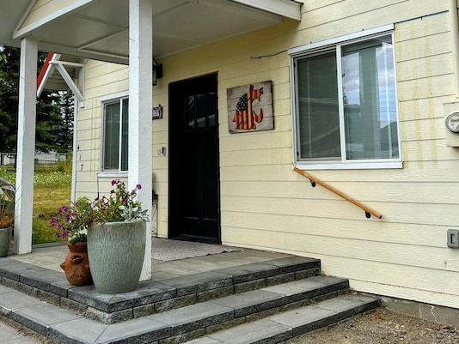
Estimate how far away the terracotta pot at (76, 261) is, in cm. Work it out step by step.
Edges: (71, 242), (78, 286)
True size ≈ 36.1 cm
Size in pixels = √((78 − 71)² + (286 − 242)²) = 45 px
Focal length ≈ 490 px
Distance = focal length × true size / size in pixels = 490 × 36.1 / 45 = 393.1 cm
